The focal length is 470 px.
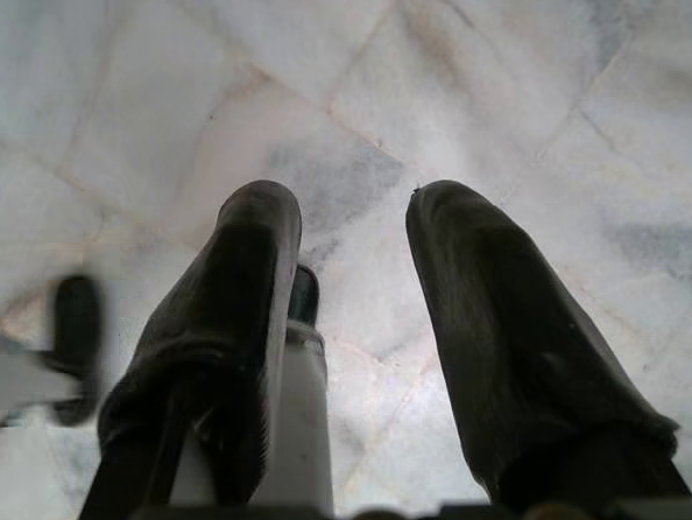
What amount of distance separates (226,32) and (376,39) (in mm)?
199

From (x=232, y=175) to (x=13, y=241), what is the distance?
1.008ft

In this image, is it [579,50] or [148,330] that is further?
[579,50]

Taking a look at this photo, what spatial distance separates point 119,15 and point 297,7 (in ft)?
0.765

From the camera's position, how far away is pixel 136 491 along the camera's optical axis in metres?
0.072

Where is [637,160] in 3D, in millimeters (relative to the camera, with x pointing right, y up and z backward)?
(409, 140, -657)

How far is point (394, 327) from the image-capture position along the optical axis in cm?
66.2

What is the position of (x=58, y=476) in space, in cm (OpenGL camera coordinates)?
(-40.0, -30.1, -65.3)

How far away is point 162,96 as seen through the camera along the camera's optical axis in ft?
2.029

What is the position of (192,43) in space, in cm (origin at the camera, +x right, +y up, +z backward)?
(-20.2, 28.5, -61.3)

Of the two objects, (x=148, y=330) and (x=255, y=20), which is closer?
(x=148, y=330)

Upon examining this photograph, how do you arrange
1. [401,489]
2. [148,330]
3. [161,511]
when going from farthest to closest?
[401,489]
[148,330]
[161,511]

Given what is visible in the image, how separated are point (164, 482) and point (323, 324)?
58.8 cm

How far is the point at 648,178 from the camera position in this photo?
66.1 cm

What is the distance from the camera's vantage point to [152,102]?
61.9 cm

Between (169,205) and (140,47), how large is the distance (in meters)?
0.210

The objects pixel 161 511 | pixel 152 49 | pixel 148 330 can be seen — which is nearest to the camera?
pixel 161 511

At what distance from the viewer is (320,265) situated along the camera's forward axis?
0.648 meters

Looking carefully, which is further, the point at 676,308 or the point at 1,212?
the point at 676,308

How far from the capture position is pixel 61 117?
0.616 meters

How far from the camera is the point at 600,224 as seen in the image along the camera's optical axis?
0.665 m

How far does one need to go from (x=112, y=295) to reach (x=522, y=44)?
0.653 m

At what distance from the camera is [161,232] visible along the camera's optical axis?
0.636m
